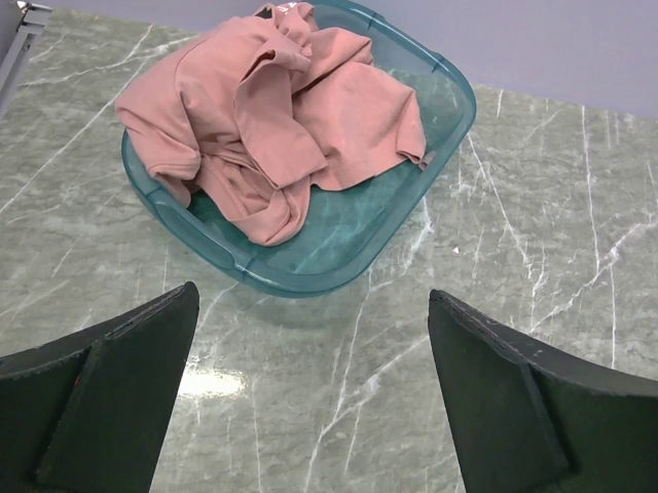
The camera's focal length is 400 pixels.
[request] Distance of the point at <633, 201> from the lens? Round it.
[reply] Close to 0.57 meters.
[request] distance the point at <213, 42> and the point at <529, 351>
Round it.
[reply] My estimate is 0.41 meters.
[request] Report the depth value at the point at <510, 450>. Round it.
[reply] I'd estimate 0.08 meters.
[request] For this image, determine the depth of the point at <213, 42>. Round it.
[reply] Its depth is about 0.39 meters.
